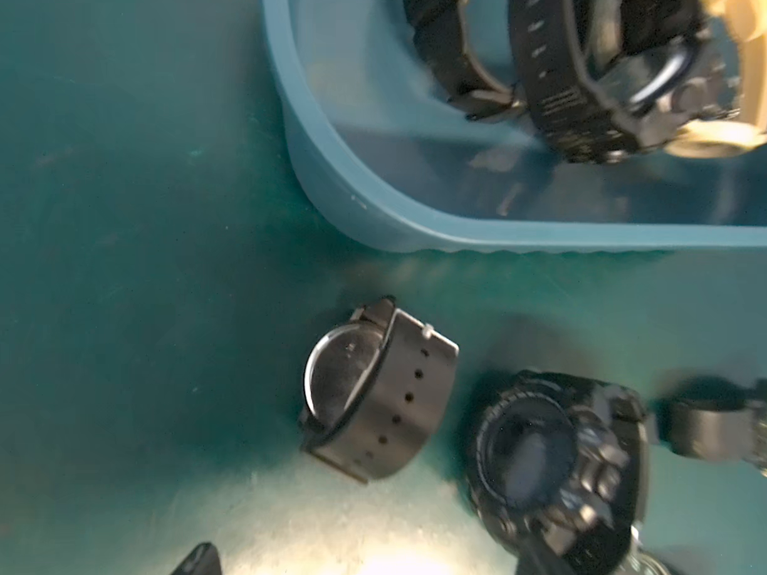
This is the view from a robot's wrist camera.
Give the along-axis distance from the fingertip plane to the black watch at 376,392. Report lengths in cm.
Something like 2.3 centimeters.
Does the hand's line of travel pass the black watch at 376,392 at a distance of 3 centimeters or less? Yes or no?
yes
